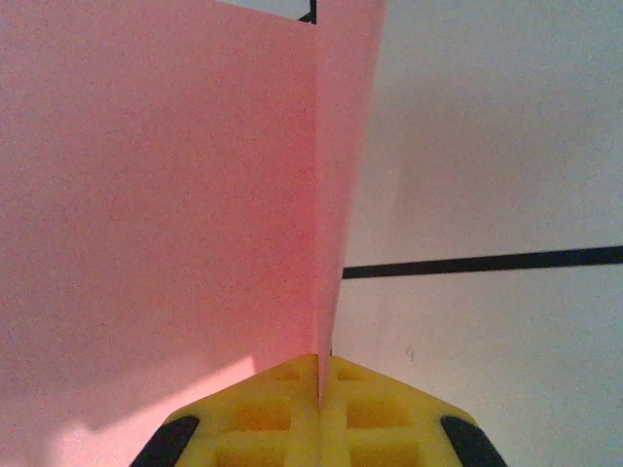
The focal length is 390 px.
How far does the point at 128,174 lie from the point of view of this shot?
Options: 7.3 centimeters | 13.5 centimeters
13.5 centimeters
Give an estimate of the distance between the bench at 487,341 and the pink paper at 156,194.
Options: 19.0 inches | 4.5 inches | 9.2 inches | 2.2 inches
4.5 inches
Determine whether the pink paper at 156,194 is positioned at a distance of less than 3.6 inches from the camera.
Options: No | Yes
No
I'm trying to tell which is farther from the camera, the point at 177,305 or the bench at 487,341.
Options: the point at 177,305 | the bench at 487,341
the point at 177,305
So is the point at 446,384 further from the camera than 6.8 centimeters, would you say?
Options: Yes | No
Yes
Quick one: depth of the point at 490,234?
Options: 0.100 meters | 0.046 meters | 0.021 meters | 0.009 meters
0.100 meters
